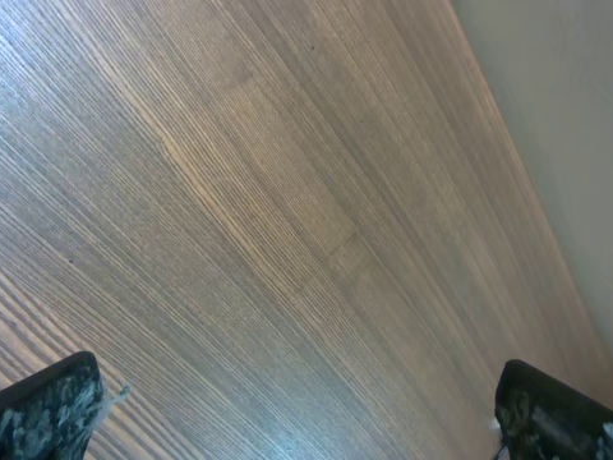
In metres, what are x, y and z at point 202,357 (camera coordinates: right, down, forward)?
(-0.078, 0.095, 0.309)

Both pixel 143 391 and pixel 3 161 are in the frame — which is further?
pixel 143 391

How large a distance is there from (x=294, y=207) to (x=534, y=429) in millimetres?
286

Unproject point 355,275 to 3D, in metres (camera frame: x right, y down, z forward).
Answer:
(0.046, 0.043, 0.393)

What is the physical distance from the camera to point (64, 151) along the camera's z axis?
0.262 meters

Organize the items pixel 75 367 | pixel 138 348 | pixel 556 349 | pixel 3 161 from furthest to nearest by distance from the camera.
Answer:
1. pixel 556 349
2. pixel 138 348
3. pixel 3 161
4. pixel 75 367

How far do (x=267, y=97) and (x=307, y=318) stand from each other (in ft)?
0.626

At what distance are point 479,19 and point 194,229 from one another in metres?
0.410

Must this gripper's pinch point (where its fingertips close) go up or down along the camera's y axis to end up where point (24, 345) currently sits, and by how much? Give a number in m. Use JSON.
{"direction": "down", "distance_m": 0.036}

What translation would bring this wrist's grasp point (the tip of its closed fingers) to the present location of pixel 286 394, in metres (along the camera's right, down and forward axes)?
(-0.015, 0.104, 0.253)

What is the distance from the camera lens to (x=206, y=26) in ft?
1.036

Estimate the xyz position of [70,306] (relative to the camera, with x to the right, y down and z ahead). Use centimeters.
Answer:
(-15.1, 4.9, 26.2)

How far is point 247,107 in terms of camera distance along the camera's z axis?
0.333 m

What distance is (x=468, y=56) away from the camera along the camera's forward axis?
496 millimetres

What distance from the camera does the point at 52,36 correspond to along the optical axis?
0.260 m

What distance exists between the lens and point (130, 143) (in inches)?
11.19

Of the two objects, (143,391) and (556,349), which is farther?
(556,349)

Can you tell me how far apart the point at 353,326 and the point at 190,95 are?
0.245 metres

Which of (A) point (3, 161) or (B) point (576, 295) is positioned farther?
(B) point (576, 295)

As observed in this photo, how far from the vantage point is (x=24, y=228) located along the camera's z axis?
0.819 ft

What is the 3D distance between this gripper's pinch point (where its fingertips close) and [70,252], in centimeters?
22.6

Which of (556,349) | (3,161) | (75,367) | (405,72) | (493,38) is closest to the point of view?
(75,367)

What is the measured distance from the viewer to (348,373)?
38.5cm

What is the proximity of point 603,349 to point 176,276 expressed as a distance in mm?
720

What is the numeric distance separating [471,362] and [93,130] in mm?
457

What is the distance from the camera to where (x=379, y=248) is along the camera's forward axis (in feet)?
1.346

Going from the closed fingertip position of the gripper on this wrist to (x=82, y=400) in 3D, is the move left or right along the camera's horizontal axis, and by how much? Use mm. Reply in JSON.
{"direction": "left", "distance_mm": 46}
